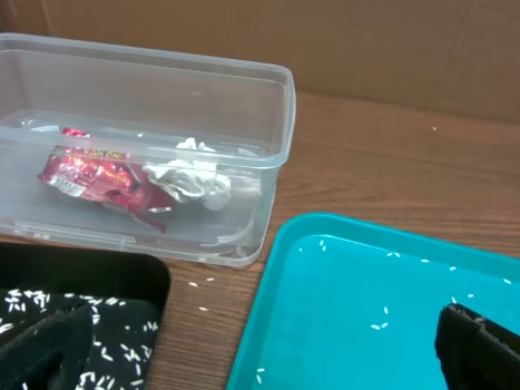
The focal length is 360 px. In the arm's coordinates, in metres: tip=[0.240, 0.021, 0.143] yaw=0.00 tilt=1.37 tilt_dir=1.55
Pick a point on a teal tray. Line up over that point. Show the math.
Teal tray: at (357, 276)
Spot straight below the gripper: below the picture
Gap right in the picture ≈ 0.095 m
Gap up in the picture ≈ 0.140 m
Picture right, in the arm's axes = (cos(yaw), sin(yaw)) = (cos(0.00), sin(0.00)) = (1.000, 0.000)
Picture up, in the arm's axes = (-sin(yaw), cos(yaw)) = (0.000, 1.000)
Move = gap right * picture right + gap up * picture up = 0.095 * (1.000, 0.000) + 0.140 * (0.000, 1.000) = (0.095, 0.140) m
New position = tip + move = (0.240, 0.021) + (0.095, 0.140) = (0.335, 0.161) m
Distance to move = sqrt(0.095^2 + 0.140^2) = 0.169 m
Lined up already (within 0.02 m)? 0.169 >= 0.02, so no
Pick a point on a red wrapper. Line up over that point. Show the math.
Red wrapper: at (95, 176)
Spot straight below the gripper: below the picture
Gap right in the picture ≈ -0.147 m
Gap up in the picture ≈ 0.220 m
Picture right, in the arm's axes = (cos(yaw), sin(yaw)) = (cos(0.00), sin(0.00)) = (1.000, 0.000)
Picture up, in the arm's axes = (-sin(yaw), cos(yaw)) = (0.000, 1.000)
Move = gap right * picture right + gap up * picture up = -0.147 * (1.000, 0.000) + 0.220 * (0.000, 1.000) = (-0.147, 0.220) m
New position = tip + move = (0.240, 0.021) + (-0.147, 0.220) = (0.093, 0.241) m
Distance to move = sqrt((-0.147)^2 + 0.220^2) = 0.265 m
Lined up already (within 0.02 m)? 0.265 >= 0.02, so no
